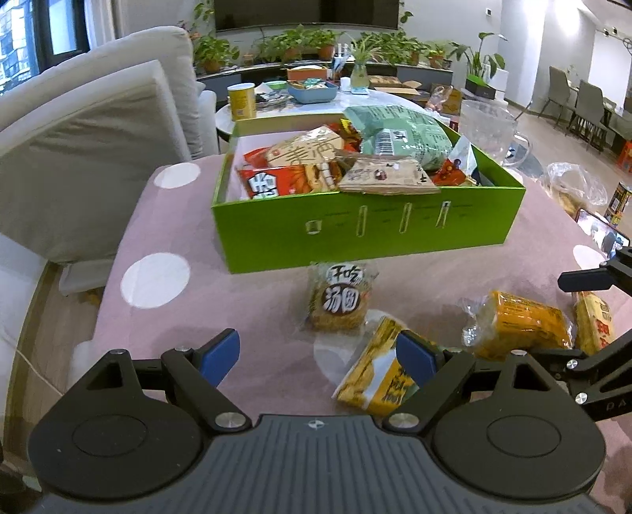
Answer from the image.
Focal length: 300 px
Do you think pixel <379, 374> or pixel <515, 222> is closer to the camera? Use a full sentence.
Of pixel <379, 374> and pixel <515, 222>, the one in front from the camera's view is pixel <379, 374>.
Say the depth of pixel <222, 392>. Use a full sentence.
The depth of pixel <222, 392> is 17.3 centimeters.
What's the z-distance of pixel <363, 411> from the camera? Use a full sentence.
Measured from the camera, pixel <363, 411> is 16.3 centimeters away.
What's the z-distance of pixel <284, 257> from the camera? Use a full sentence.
From the viewpoint of this photo, pixel <284, 257> is 24.1 centimeters away.
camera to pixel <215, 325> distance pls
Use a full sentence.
Relative to the camera, pixel <215, 325> sits at a depth of 20.9 centimeters.
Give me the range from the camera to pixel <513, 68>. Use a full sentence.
The distance between the lens and pixel <513, 68> is 271.4 centimeters.
